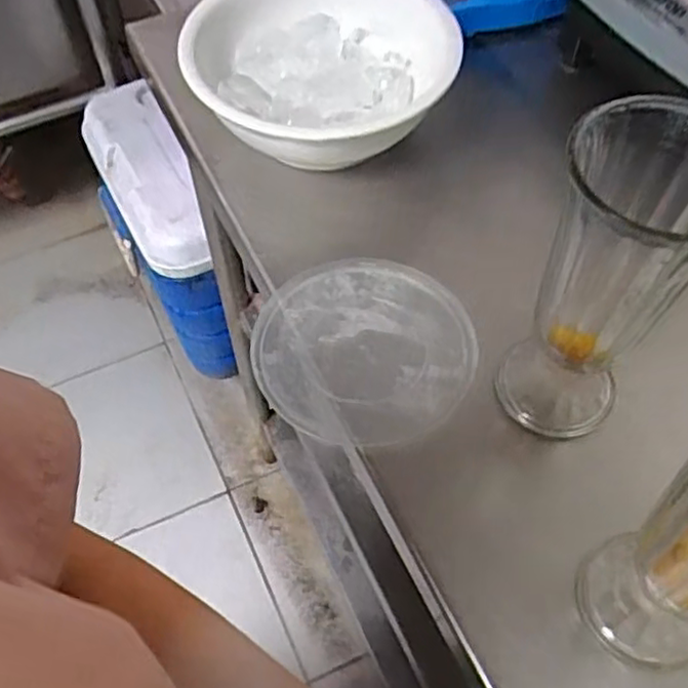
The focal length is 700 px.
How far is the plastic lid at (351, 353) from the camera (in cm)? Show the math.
Opposite edges: (250, 353), (478, 353)
Physical span: about 15.6 cm
Span in pixels = 478 - 250 = 228 px
Distance from the camera = focal length * physical span / span in pixels = 700 * 15.6 / 228 = 47.9 cm
